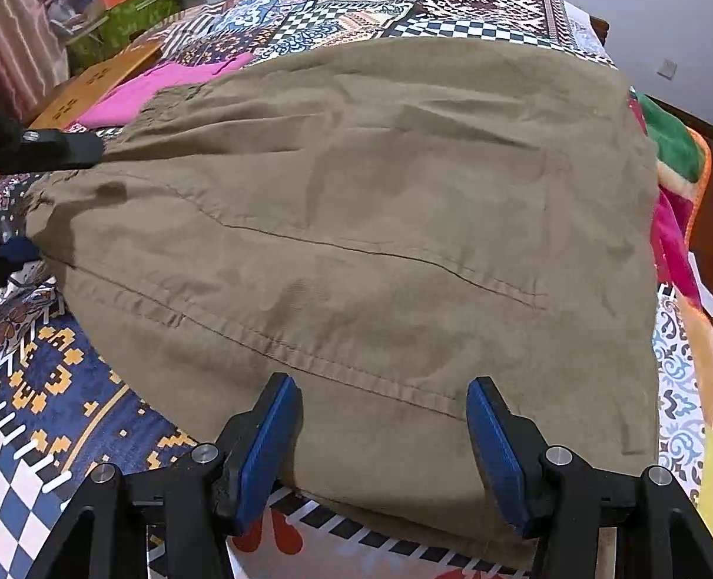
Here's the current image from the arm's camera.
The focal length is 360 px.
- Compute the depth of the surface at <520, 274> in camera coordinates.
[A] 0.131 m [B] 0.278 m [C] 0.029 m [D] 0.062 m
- A
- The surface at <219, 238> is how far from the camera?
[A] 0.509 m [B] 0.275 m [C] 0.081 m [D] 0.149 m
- D
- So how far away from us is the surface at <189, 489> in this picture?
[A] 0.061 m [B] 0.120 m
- A
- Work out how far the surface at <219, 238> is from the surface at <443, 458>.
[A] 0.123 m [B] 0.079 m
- A
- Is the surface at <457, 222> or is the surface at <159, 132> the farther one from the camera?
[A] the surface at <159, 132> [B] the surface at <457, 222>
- A
